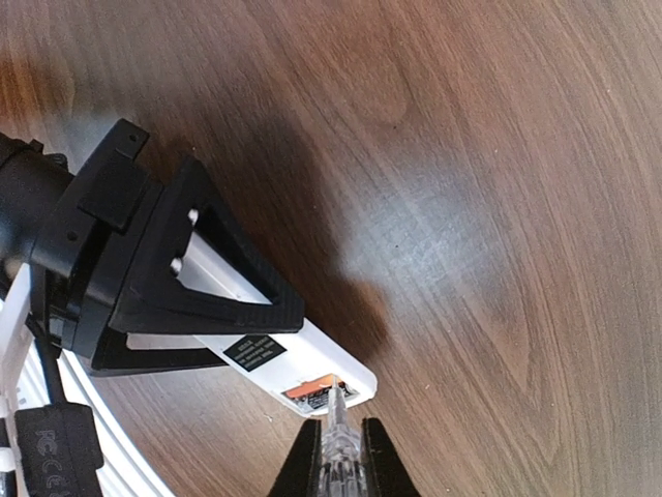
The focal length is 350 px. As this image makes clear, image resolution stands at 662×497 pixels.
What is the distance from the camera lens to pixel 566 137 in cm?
17.2

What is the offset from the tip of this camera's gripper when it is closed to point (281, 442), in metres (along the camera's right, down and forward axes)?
(-0.036, 0.070, 0.107)

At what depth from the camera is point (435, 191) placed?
180 millimetres

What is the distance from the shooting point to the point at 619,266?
7.01 inches

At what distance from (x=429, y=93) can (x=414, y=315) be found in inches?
4.79

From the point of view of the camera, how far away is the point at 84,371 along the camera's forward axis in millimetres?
202

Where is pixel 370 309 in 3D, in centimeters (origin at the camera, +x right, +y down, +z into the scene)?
(1.9, 3.4, 18.8)

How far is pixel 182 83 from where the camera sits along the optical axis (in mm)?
180

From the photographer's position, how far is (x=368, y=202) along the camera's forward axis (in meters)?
0.182

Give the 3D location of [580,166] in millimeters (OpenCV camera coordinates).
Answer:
(149, -49, 174)

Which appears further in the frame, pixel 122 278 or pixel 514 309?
pixel 514 309

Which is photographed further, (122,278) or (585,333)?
(585,333)

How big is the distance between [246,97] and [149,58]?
7.7 centimetres

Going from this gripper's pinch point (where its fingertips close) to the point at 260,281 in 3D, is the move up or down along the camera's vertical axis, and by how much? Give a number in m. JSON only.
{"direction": "up", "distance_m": 0.041}

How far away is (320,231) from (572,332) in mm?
171

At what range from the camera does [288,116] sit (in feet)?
0.588

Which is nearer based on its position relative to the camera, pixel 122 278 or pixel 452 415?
pixel 122 278

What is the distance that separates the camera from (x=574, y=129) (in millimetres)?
172

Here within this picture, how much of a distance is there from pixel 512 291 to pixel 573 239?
0.052 meters

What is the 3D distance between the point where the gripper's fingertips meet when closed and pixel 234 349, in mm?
82

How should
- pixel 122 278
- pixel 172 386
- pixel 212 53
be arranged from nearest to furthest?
pixel 122 278
pixel 212 53
pixel 172 386

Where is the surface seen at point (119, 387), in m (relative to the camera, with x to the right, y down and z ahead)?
(-0.153, 0.099, 0.201)

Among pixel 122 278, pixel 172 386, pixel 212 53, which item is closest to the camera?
pixel 122 278

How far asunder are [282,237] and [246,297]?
5.9 cm

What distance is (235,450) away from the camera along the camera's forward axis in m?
0.201

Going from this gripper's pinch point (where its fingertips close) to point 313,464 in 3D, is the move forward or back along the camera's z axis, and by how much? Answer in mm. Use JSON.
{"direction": "back", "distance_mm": 24}

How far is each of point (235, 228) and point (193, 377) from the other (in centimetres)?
12.2
